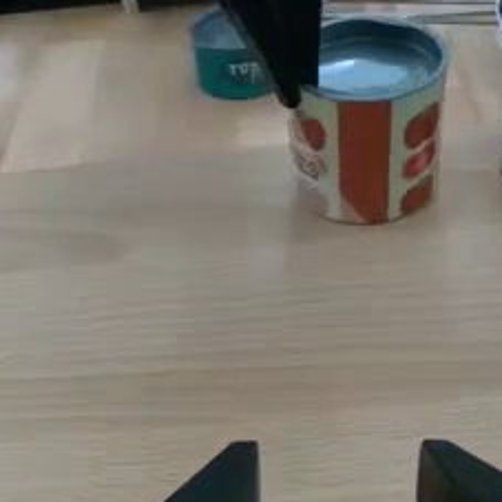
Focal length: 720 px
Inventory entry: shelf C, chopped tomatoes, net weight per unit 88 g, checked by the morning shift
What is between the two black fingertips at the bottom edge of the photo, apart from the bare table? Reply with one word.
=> Nothing
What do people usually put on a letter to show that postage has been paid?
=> A postage stamp
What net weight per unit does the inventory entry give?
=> 88 g
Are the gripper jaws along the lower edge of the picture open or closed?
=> They are open
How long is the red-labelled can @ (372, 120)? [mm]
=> 80
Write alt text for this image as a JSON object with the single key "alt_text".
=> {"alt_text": "Wrist-camera view of a pale wooden table with a red and cream can and a smaller teal can near the top, and black gripper tips at the bottom edge."}
